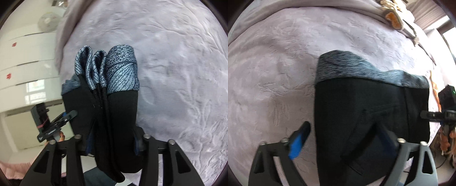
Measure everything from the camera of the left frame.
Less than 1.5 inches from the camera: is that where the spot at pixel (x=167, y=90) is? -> nope
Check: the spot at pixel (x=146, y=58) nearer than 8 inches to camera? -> yep
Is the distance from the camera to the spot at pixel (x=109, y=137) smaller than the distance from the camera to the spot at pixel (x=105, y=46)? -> yep
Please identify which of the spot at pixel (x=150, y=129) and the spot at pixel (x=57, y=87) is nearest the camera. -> the spot at pixel (x=150, y=129)
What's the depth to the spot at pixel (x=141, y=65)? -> It's roughly 4.6 inches from the lens.
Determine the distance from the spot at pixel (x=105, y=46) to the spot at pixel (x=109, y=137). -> Close to 6.9 inches.
